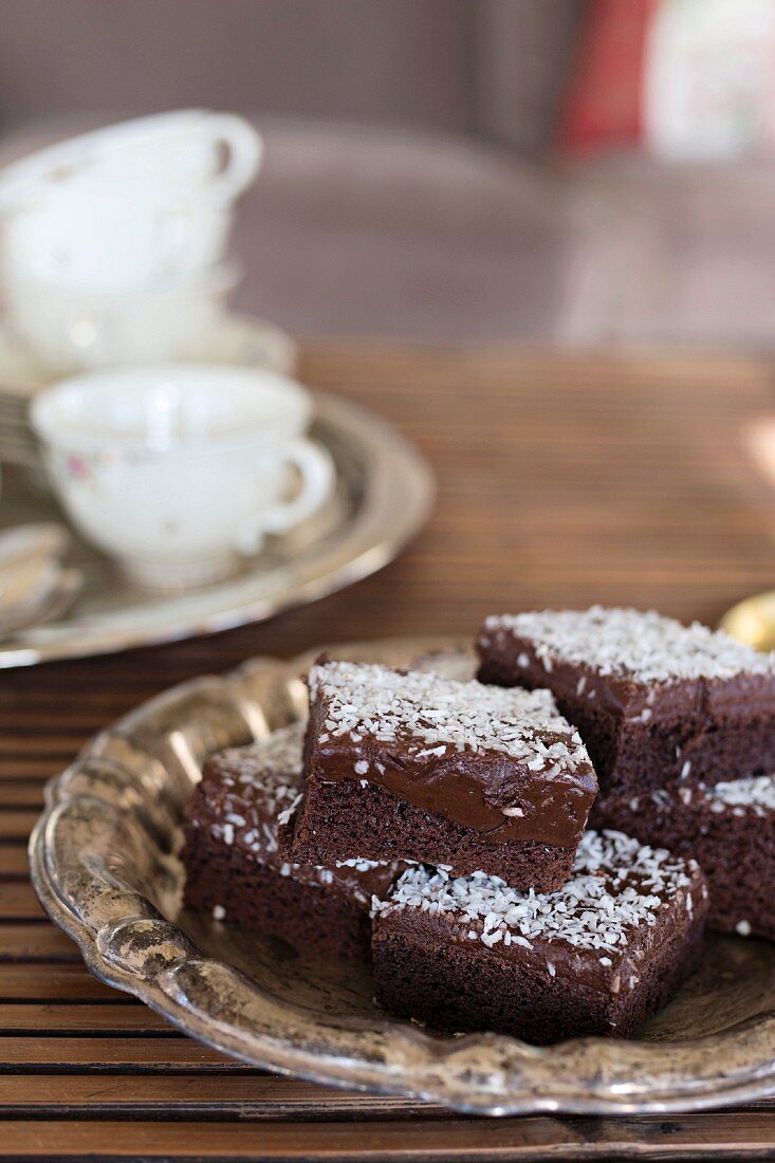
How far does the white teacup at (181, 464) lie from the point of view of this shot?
Close to 23 in.

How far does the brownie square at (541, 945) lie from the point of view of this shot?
Close to 16 in.

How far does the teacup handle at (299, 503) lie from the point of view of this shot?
Close to 25 in.

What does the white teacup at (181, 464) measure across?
4 in or so.

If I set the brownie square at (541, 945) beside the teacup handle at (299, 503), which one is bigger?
The brownie square, in real size.

